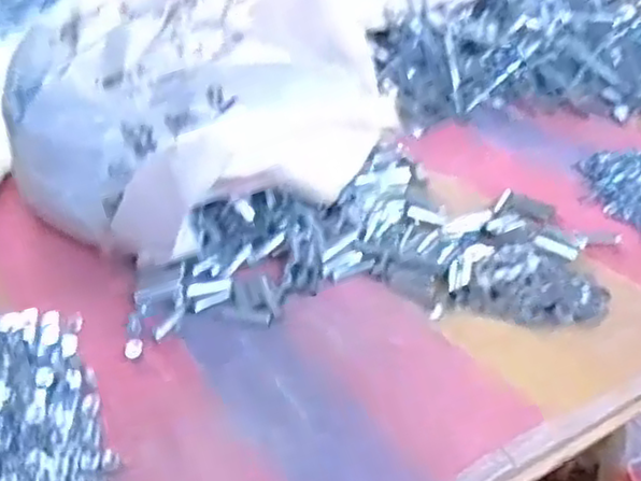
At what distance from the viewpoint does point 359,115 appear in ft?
2.575

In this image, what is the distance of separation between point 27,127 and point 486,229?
46.8 cm

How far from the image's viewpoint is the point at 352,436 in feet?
1.731

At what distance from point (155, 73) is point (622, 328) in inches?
19.53

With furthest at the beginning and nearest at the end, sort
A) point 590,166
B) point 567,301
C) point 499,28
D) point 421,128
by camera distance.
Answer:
point 499,28 → point 421,128 → point 590,166 → point 567,301

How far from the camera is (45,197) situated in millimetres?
698

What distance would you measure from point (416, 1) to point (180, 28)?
48.6 centimetres

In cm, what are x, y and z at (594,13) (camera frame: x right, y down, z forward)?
(39.8, -33.1, 114.1)

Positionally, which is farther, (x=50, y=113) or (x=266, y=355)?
(x=50, y=113)

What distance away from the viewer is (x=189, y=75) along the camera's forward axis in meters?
0.726

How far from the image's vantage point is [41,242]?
71.3cm

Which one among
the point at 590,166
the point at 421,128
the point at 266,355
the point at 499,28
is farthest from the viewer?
the point at 499,28

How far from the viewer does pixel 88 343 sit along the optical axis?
0.576m

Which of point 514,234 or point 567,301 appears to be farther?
point 514,234

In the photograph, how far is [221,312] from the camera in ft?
2.062

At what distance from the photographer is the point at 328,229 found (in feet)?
2.341

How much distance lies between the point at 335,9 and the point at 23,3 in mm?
884

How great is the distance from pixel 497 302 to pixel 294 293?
179 mm

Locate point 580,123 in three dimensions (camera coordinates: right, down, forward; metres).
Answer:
(0.332, -0.149, 0.988)

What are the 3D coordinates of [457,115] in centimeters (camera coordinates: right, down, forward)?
(17.8, -16.2, 99.2)

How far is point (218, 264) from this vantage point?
684 mm

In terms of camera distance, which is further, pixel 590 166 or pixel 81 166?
pixel 590 166

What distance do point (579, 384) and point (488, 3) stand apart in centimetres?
69.5
